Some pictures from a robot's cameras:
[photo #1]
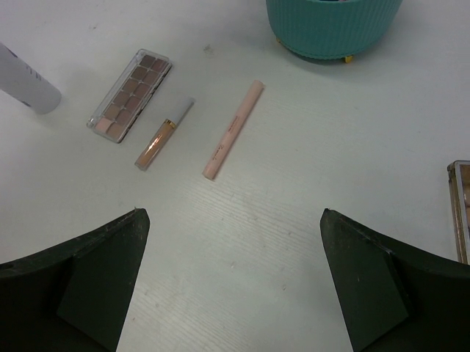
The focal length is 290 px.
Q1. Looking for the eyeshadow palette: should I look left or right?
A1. left

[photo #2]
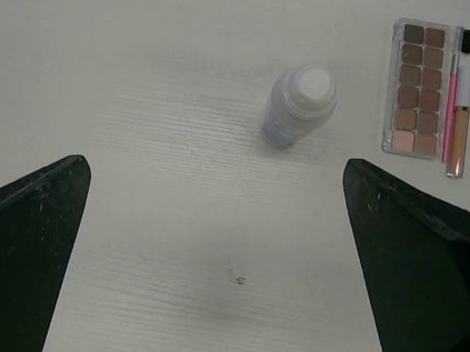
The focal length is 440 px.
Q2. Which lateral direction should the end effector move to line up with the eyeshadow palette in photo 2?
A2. right

